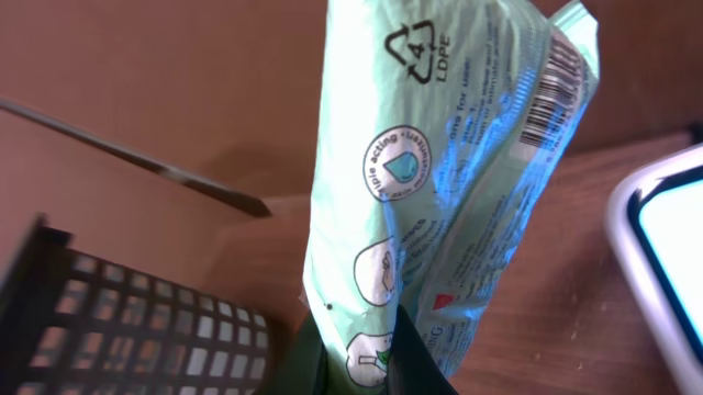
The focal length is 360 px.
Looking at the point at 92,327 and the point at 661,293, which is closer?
the point at 661,293

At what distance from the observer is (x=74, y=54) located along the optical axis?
32.3 centimetres

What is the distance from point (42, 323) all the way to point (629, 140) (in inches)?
17.16

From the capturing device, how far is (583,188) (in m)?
0.259

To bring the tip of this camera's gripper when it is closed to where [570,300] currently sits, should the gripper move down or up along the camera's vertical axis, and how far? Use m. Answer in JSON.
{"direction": "down", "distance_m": 0.035}

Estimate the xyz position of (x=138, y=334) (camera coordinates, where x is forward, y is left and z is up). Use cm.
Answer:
(29.8, 18.0, -11.4)

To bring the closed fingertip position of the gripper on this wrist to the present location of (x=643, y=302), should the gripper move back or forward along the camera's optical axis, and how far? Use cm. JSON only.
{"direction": "forward", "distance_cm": 5.8}

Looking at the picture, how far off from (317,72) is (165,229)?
634 millimetres

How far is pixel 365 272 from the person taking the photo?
2.36 inches

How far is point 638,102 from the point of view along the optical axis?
21.8cm

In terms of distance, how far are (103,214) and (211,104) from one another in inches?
19.74

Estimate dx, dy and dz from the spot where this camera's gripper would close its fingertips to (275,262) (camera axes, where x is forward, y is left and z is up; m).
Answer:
(0.446, 0.116, -0.064)

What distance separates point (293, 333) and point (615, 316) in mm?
341

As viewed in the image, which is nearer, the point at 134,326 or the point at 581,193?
the point at 581,193

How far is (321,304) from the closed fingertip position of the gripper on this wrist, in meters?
0.032

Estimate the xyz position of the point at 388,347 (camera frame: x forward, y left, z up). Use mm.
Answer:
(69, -7, -29)

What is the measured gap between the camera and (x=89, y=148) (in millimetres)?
687

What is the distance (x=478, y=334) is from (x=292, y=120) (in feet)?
0.838

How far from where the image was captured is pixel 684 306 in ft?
0.470

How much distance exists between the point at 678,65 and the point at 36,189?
87.8cm

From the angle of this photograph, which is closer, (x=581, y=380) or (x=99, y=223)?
(x=581, y=380)

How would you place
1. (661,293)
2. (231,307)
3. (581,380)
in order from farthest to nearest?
1. (231,307)
2. (581,380)
3. (661,293)

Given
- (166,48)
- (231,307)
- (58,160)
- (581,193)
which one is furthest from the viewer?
(58,160)

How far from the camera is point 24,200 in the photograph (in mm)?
635

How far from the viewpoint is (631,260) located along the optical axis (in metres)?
0.156

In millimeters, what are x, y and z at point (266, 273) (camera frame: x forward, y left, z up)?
(547, 132, -116)

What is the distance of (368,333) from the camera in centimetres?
6.4
